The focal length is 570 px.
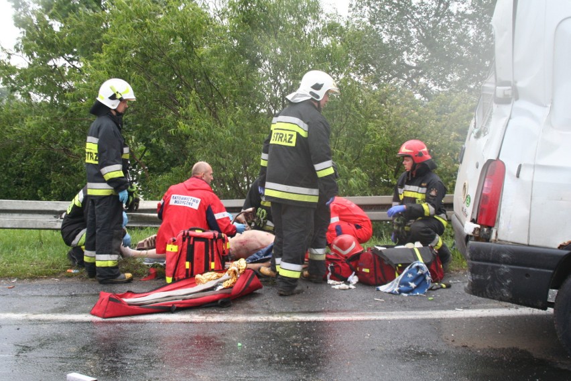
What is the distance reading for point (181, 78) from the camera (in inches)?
361

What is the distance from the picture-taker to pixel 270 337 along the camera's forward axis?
395 centimetres

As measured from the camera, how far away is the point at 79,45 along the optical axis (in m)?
12.4

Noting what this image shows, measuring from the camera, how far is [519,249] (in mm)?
3324

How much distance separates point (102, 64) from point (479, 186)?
288 inches

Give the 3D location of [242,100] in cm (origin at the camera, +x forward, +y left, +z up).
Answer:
(852, 64, 135)

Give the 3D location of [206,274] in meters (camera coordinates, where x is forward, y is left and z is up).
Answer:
(5.05, 0.70, -0.74)

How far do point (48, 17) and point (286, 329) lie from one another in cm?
1199

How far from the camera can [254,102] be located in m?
8.50

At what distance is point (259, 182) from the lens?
5922 mm

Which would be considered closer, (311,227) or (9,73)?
(311,227)

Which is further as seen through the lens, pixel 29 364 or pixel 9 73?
pixel 9 73

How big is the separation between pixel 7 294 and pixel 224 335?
236 centimetres

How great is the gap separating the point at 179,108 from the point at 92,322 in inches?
200

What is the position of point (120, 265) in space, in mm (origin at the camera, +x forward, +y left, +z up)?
(6199, 1795, -812)

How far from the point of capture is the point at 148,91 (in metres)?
9.36

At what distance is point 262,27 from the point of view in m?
8.16

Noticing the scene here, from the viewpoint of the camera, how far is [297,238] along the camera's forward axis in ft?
17.1

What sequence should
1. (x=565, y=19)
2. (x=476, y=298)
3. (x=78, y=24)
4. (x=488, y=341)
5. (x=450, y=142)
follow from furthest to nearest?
(x=78, y=24)
(x=450, y=142)
(x=476, y=298)
(x=488, y=341)
(x=565, y=19)

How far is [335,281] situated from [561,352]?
2322 mm

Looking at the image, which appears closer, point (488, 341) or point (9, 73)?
point (488, 341)

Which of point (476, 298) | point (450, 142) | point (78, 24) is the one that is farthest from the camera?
point (78, 24)

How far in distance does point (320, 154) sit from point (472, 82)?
54.3 ft
